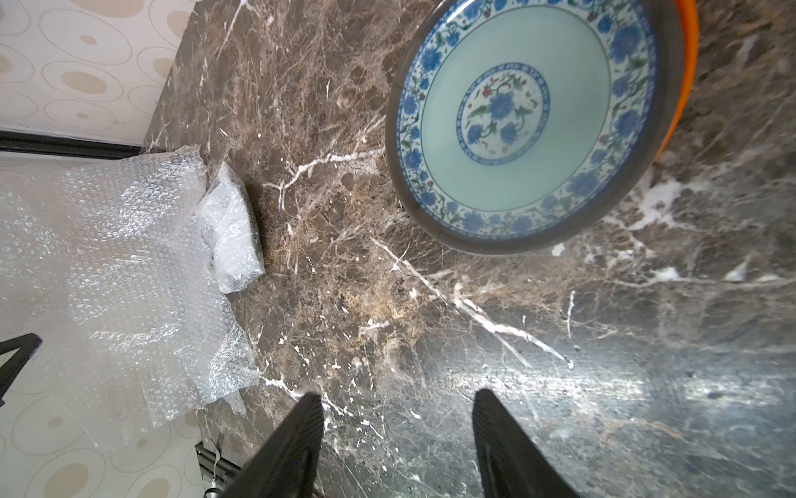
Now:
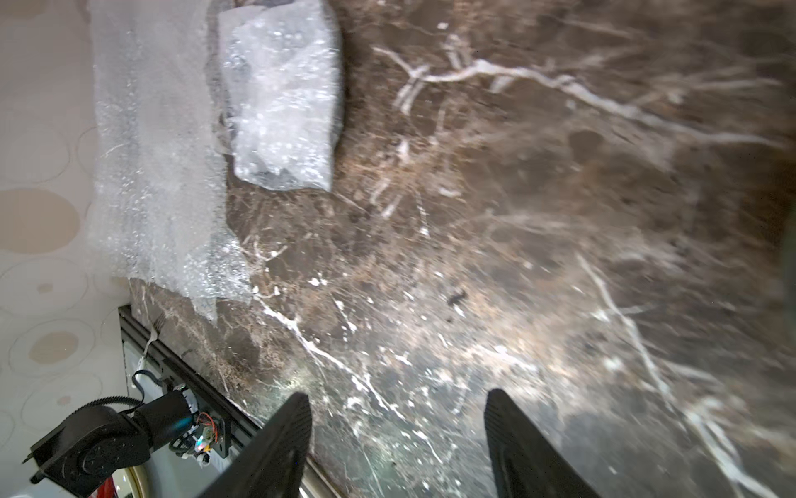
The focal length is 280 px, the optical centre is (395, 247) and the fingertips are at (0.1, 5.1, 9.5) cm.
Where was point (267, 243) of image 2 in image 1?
[254, 330]
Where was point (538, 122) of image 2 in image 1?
[329, 181]
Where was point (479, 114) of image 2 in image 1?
[309, 191]
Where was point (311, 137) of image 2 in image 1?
[242, 247]
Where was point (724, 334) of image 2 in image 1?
[438, 241]
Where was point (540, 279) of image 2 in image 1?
[365, 264]
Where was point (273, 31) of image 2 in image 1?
[215, 203]
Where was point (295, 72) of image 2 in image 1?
[229, 217]
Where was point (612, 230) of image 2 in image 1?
[376, 216]
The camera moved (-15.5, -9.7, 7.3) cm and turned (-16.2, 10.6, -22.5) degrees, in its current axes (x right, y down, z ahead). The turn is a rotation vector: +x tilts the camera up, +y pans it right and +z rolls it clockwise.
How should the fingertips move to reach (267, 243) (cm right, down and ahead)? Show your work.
Match in image 1: (254, 330)
Lens distortion: small
Corrected for the turn = (254, 330) rotated by (16.2, -10.6, 22.5) degrees = (177, 179)
Shift in x = 177 - 267 = -90 px
Pixels from centre = 177 - 395 = -218 px
Depth = (focal length · move right - pixels from centre · move ahead) / shift = (280 · (-15.5) - (-218) · 7.3) / (-90) = (-4340 - (-1591.4)) / (-90) = -2748.6 / (-90) = 30.5 cm
Right of the camera ≈ -14.1 cm
Down from the camera ≈ -0.3 cm
Offset = (right, down, depth) - fingertips = (-14.1, -0.3, 30.5) - (0.1, 5.1, 9.5) = (-14.2, -5.4, 21.0) cm
Is that point where the fingertips would close? no
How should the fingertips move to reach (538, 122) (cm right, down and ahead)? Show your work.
Match in image 1: (329, 181)
Lens distortion: small
Corrected for the turn = (329, 181) rotated by (16.2, -10.6, 22.5) degrees = (314, 47)
Shift in x = 314 - 538 = -224 px
Pixels from centre = 314 - 395 = -81 px
Depth = (focal length · move right - pixels from centre · move ahead) / shift = (280 · (-15.5) - (-81) · 7.3) / (-224) = (-4340 - (-591.3)) / (-224) = -3748.7 / (-224) = 16.7 cm
Right of the camera ≈ 8.5 cm
Down from the camera ≈ -7.0 cm
Offset = (right, down, depth) - fingertips = (8.5, -7.0, 16.7) - (0.1, 5.1, 9.5) = (8.4, -12.1, 7.2) cm
Is that point where the fingertips would close? no
